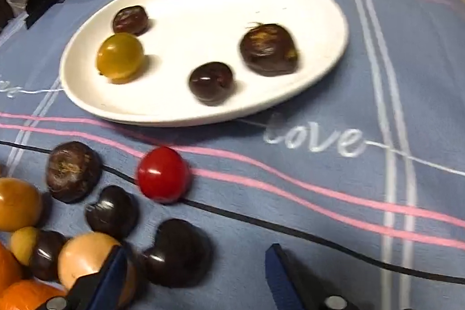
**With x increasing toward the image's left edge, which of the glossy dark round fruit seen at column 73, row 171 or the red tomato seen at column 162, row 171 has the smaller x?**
the red tomato

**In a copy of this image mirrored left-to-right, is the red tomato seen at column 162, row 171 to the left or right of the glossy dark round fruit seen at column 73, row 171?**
left

